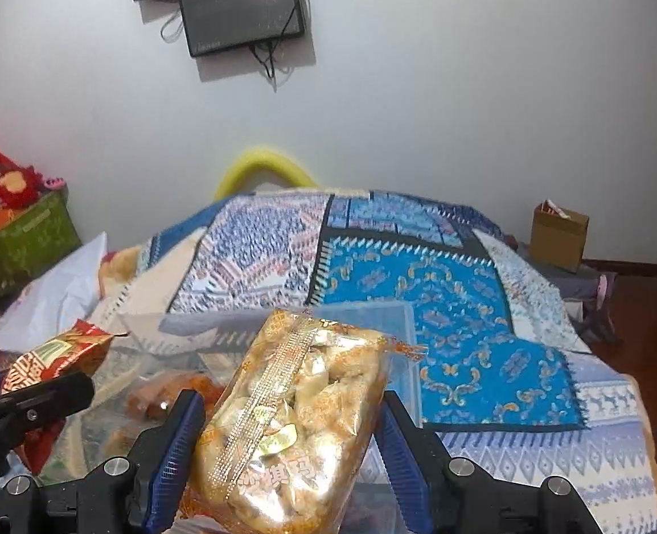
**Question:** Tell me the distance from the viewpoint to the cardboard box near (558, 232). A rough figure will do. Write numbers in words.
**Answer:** Ninety-nine centimetres

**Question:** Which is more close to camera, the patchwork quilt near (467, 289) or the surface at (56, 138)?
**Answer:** The patchwork quilt near (467, 289)

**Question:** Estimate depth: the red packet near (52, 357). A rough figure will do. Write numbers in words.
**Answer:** Thirteen centimetres

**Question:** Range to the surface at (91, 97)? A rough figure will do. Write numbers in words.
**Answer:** One hundred ten centimetres

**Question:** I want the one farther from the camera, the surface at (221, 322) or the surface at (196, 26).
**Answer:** The surface at (196, 26)

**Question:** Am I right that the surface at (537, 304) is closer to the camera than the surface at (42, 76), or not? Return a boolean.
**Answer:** True

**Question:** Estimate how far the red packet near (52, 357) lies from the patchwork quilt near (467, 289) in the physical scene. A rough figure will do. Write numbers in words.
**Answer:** Thirty-nine centimetres

